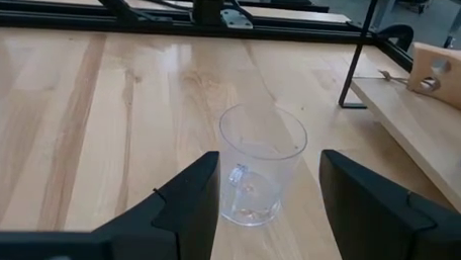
Aligning the TCP with the tan mug seen at (460, 76) requires a shift to the right.
The approach-axis offset between the TCP and the tan mug seen at (460, 76) is 29.6 cm.
